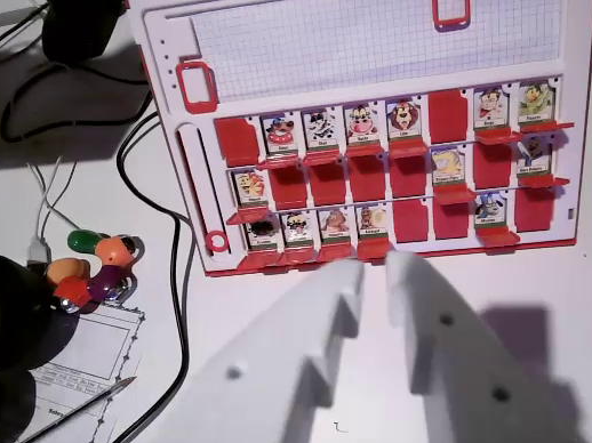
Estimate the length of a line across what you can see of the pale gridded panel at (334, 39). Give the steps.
Physical size ≈ 24.3 cm
Endpoints: (204, 57), (561, 9)
Size in the image = √((561 - 204)² + (57 - 9)²) = 360 px
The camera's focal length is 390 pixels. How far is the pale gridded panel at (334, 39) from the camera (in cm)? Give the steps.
Distance = focal length · physical size / size in the image = 390 · 24.3 / 360 = 26.3 cm
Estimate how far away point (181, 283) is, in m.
0.352
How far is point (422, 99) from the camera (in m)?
0.285
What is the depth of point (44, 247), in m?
0.378
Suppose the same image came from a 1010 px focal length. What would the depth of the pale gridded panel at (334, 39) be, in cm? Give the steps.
Distance = focal length · physical size / size in the image = 1010 · 24.3 / 360 = 68.2 cm
